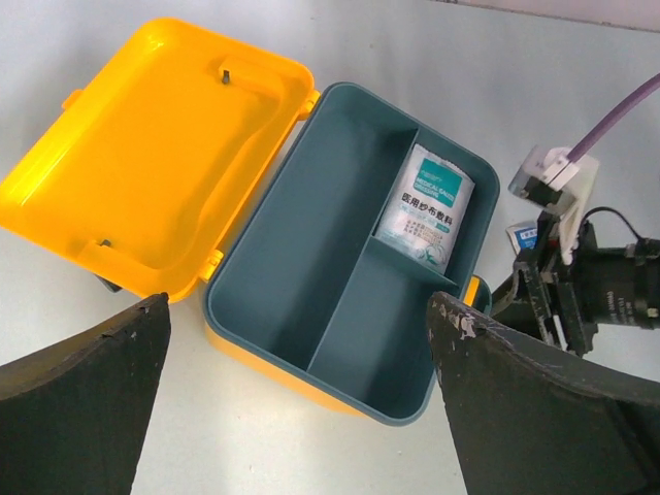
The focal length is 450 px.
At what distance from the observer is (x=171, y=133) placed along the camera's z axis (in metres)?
0.342

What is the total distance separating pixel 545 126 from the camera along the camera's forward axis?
577mm

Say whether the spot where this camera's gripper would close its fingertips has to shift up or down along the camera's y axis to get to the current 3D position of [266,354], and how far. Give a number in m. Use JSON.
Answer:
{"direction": "down", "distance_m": 0.044}

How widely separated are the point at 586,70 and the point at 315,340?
589mm

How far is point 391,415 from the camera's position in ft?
0.918

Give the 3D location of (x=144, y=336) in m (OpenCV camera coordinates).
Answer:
(-0.053, 0.025, 0.123)

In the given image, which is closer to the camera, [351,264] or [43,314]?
[351,264]

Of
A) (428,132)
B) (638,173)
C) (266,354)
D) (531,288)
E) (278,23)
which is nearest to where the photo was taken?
(266,354)

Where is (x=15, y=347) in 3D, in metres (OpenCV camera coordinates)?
(-0.247, 0.078, 0.331)

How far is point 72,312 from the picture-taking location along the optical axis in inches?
13.77

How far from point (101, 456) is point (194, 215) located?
0.767 feet

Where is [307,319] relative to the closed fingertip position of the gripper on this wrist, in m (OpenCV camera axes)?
(-0.004, 0.030, 0.154)

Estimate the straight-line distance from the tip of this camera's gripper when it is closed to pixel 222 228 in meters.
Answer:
0.159

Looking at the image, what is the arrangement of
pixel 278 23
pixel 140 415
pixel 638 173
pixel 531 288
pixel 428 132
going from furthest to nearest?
pixel 638 173 → pixel 278 23 → pixel 428 132 → pixel 531 288 → pixel 140 415

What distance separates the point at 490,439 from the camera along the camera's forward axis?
10.2 centimetres

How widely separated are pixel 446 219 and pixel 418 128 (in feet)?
0.244

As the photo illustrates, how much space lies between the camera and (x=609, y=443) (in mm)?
64

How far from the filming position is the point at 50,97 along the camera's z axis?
0.399 metres

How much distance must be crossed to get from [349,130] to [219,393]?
24.2 centimetres

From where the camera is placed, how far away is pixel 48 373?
78 millimetres

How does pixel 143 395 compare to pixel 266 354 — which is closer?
pixel 143 395

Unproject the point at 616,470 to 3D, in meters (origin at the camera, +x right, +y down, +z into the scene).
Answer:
(0.040, 0.031, 0.064)

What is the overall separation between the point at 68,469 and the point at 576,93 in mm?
701

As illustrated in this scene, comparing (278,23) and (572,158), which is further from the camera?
(278,23)

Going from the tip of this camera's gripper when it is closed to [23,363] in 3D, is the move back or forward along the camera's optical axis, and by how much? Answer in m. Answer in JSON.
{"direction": "back", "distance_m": 0.064}

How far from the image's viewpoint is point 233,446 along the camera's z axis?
357 millimetres

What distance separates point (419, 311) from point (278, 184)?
0.136m
